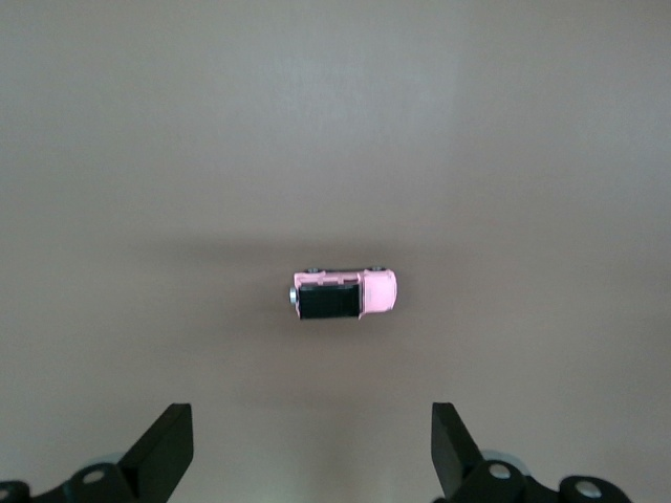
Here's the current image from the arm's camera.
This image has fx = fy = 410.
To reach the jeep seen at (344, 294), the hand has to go right.
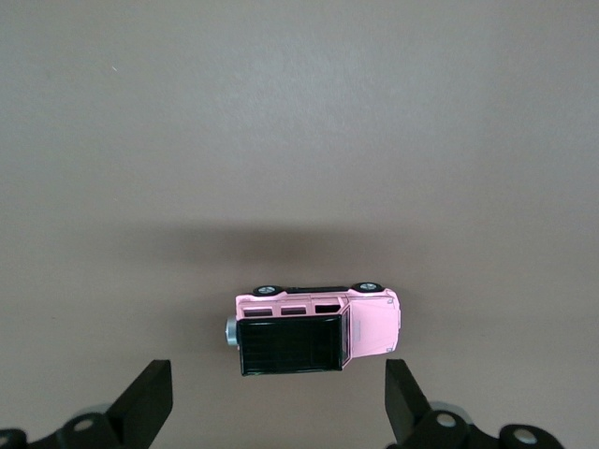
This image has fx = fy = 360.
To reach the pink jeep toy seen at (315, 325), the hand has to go right.
